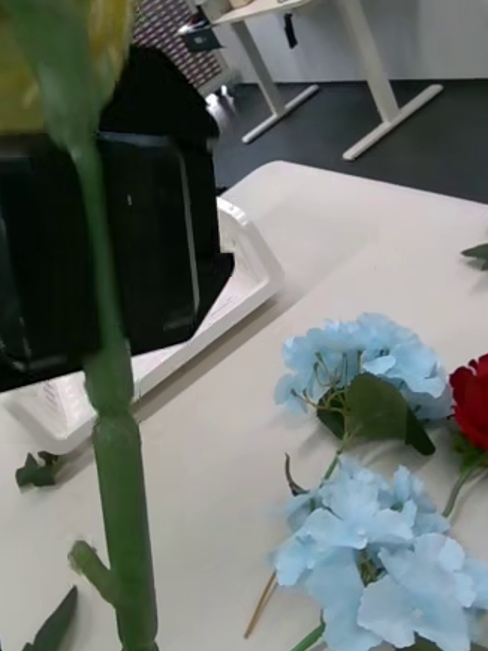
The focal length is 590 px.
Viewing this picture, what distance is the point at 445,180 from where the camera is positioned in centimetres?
225.1

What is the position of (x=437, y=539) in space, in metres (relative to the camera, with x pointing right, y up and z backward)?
(0.123, -0.136, -0.365)

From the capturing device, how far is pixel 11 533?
0.69 metres

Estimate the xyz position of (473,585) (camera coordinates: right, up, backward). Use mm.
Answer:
(138, -157, -344)

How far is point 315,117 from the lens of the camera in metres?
3.43

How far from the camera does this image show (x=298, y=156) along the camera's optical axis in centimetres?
313.9

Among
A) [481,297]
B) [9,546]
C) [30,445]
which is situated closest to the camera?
[481,297]

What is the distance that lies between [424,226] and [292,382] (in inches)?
12.03

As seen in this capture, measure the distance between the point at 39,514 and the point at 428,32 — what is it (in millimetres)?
2792

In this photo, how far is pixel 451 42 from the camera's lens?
2.65 metres

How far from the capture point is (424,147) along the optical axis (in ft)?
8.27

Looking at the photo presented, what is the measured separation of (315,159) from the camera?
3.00 meters

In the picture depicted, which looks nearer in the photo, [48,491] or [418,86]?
[48,491]

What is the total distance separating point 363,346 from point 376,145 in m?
2.47

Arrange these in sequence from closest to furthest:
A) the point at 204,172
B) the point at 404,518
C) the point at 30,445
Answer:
1. the point at 204,172
2. the point at 404,518
3. the point at 30,445

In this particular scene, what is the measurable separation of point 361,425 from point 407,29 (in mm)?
2842

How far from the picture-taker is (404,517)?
377 millimetres

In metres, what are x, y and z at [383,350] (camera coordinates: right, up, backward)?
(0.117, -0.021, -0.490)

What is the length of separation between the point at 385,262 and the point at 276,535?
36.5 centimetres

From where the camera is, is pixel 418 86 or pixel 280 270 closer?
pixel 280 270

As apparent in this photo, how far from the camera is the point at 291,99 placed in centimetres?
386.4

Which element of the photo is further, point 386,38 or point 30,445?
point 386,38

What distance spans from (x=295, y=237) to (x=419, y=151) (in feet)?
6.15
